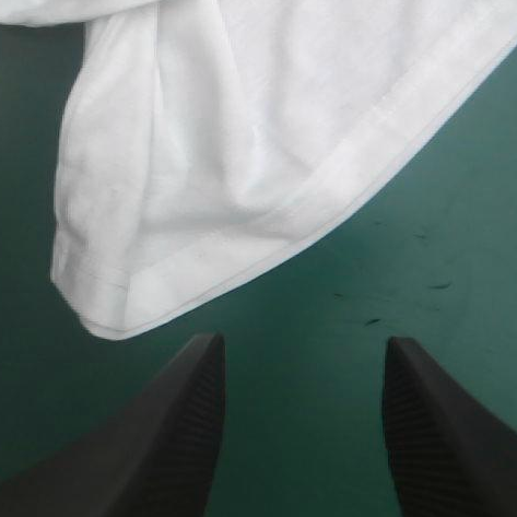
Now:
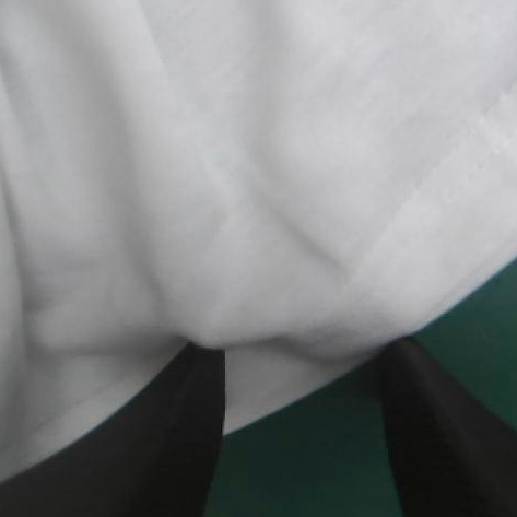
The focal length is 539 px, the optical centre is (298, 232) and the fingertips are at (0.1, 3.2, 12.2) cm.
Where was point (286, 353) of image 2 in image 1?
[275, 232]
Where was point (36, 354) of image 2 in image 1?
[143, 225]
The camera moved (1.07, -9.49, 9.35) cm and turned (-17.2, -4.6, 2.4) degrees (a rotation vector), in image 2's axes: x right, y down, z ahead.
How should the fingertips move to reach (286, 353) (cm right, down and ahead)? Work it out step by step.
In image 1: (275, 232)
Lens distortion: small
With the camera's turn undone = (275, 232) rotated by (17.2, 4.6, -2.4) degrees = (315, 65)
Shift in y = 65 − 353 = -288 px
Pixels from centre = 65 − 232 = -167 px
Depth = (focal length × move down − pixels from centre × move ahead) ÷ shift = (539 × (-9.49) − (-167) × 9.35) ÷ (-288) = (-5115.11 − (-1561.45)) ÷ (-288) = -3553.66 ÷ (-288) = 12.3 cm
Right of the camera = (x − centre x) × depth ÷ focal length = (286 − 298) × 12.3 ÷ 539 = -0.3 cm
Down from the camera = (y − centre y) × depth ÷ focal length = (353 − 232) × 12.3 ÷ 539 = 2.8 cm
From the fingertips = (right, down, depth) − fingertips = (-0.3, 2.8, 12.3) − (0.1, 3.2, 12.2) = (-0.4, -0.4, 0.1) cm
Would closing now pinch that exact spot? yes
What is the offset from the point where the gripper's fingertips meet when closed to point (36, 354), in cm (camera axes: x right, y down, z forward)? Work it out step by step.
In image 1: (143, 225)
Lens distortion: small
With the camera's turn undone = (143, 225) rotated by (17.2, 4.6, -2.4) degrees = (179, 65)
Shift in y = 65 − 354 = -289 px
Pixels from centre = 65 − 232 = -167 px
Depth = (focal length × move down − pixels from centre × move ahead) ÷ shift = (539 × (-9.49) − (-167) × 9.35) ÷ (-289) = (-5115.11 − (-1561.45)) ÷ (-289) = -3553.66 ÷ (-289) = 12.3 cm
Right of the camera = (x − centre x) × depth ÷ focal length = (36 − 298) × 12.3 ÷ 539 = -6.0 cm
Down from the camera = (y − centre y) × depth ÷ focal length = (354 − 232) × 12.3 ÷ 539 = 2.8 cm
From the fingertips = (right, down, depth) − fingertips = (-6.0, 2.8, 12.3) − (0.1, 3.2, 12.2) = (-6.1, -0.4, 0.1) cm
Would closing now pinch that exact spot? no
